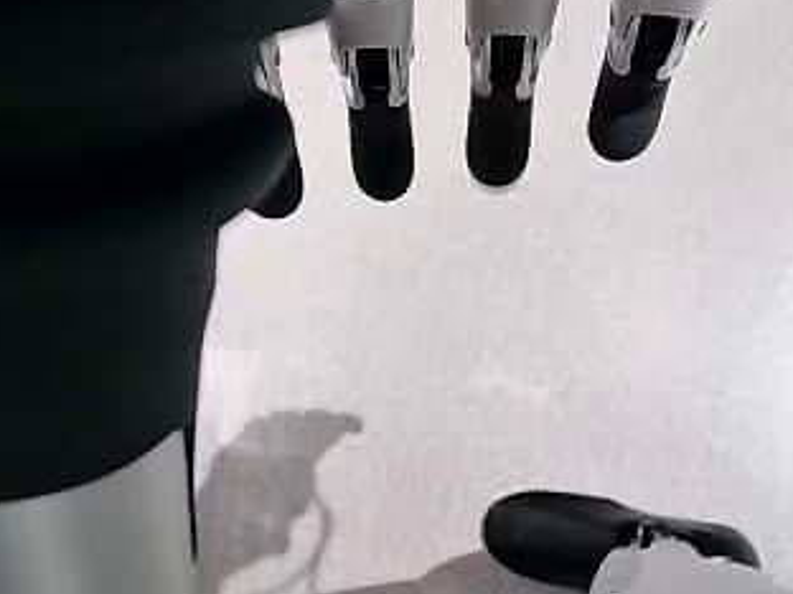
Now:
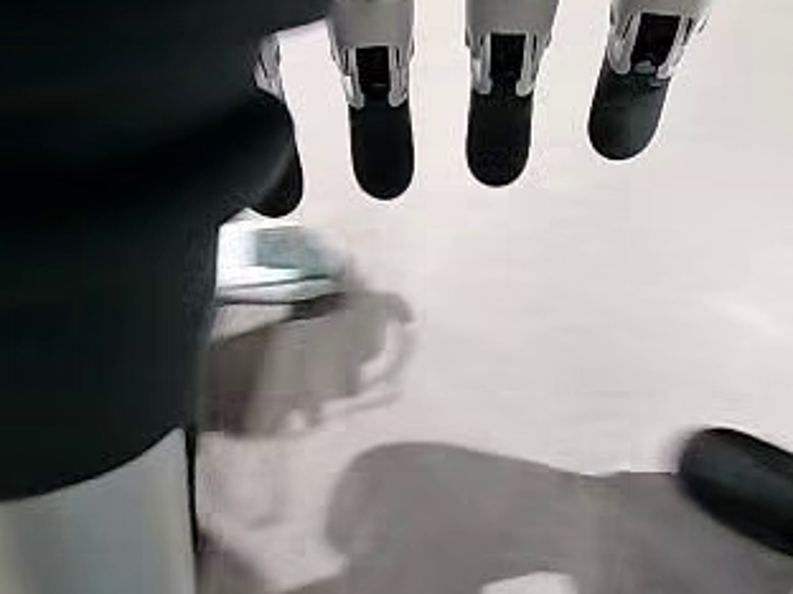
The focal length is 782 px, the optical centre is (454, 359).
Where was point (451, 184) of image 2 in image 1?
[217, 333]
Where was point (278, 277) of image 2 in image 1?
hidden
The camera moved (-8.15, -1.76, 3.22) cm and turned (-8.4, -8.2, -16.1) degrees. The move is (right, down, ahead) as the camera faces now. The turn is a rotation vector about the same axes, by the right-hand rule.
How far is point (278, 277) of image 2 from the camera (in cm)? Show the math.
Same point in image 1: hidden, so can't triangulate
Estimated depth ≈ 64.6 cm
